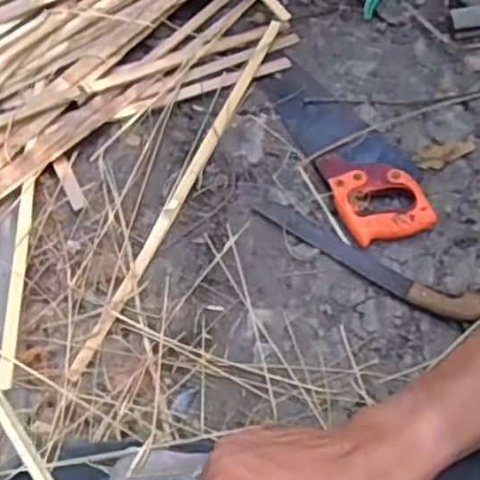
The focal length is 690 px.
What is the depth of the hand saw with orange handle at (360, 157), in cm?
97.8
